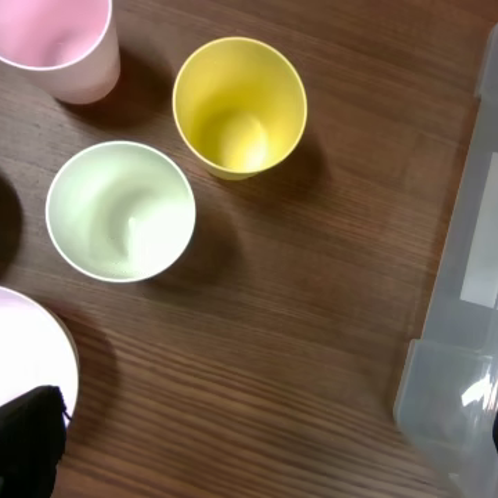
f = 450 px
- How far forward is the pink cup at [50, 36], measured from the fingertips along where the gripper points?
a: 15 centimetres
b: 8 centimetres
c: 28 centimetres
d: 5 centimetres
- c: 28 centimetres
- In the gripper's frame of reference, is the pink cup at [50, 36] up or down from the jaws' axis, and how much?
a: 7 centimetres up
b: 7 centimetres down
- a: 7 centimetres up
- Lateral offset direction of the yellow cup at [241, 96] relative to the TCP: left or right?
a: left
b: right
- a: left
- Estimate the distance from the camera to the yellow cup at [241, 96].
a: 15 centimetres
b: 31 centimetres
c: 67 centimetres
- b: 31 centimetres
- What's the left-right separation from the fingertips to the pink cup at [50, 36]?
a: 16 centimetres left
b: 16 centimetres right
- a: 16 centimetres left
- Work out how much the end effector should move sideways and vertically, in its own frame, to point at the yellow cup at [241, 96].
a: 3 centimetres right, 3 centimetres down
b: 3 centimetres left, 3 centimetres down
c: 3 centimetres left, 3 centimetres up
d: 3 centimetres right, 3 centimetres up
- c: 3 centimetres left, 3 centimetres up
